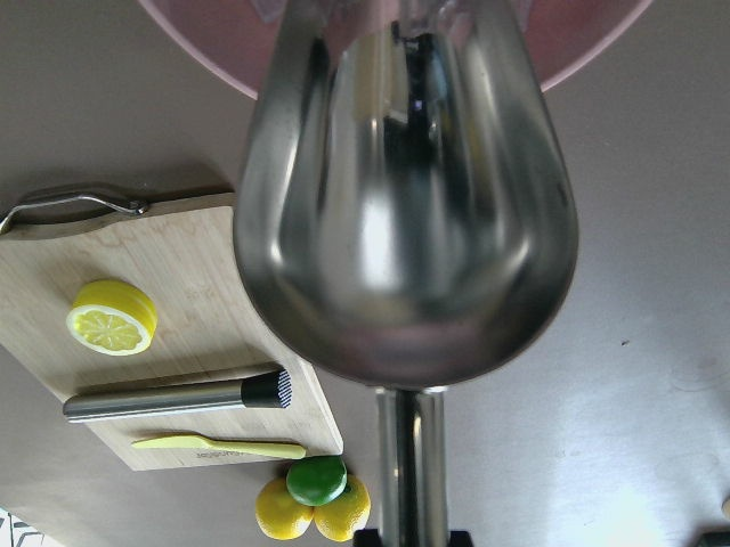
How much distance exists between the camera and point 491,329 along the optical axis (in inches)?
4.79

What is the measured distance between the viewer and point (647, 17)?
268 mm

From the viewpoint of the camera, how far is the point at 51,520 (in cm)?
71.7

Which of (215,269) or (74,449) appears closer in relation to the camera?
(215,269)

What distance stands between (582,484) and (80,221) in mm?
600

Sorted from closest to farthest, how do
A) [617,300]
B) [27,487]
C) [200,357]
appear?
[617,300]
[200,357]
[27,487]

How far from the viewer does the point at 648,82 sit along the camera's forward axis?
0.956 feet

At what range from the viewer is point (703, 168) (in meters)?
0.328

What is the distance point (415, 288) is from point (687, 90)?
0.265 meters

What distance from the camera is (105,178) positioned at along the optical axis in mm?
339

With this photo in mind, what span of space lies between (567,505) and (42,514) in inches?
27.23

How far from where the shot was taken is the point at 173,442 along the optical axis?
1.716 feet

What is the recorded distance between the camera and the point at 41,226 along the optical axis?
1.184 ft

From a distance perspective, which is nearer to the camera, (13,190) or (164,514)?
(13,190)

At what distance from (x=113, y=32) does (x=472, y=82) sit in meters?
0.229

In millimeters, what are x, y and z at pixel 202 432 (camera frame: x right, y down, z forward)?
(-161, 158, 519)

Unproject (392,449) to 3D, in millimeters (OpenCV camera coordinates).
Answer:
(6, 38, 112)

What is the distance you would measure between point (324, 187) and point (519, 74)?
6.3cm

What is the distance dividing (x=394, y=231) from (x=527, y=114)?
0.161 ft

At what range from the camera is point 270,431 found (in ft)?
1.696

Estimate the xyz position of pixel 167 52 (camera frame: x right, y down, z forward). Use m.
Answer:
(-0.108, -0.118, 0.284)

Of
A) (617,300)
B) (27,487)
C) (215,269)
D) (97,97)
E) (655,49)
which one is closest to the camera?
(655,49)

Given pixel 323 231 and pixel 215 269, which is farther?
pixel 215 269
